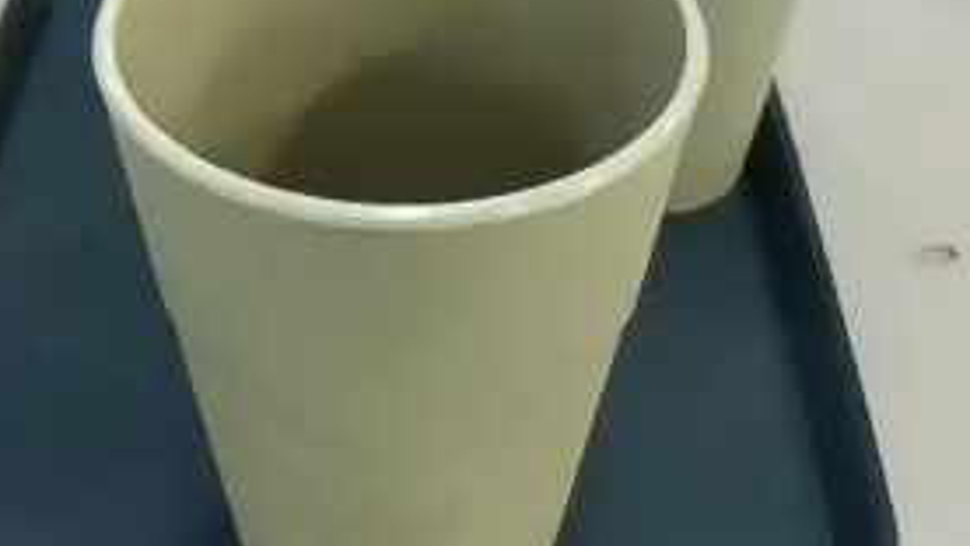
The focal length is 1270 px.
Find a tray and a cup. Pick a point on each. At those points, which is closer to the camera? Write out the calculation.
Tray: at (26, 526), depth ≈ 29.8 cm
Cup: at (397, 92), depth ≈ 23.0 cm
Depths: 23.0 < 29.8
Closer: cup
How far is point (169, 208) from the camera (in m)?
0.160
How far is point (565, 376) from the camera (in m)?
0.187
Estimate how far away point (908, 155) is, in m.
0.410
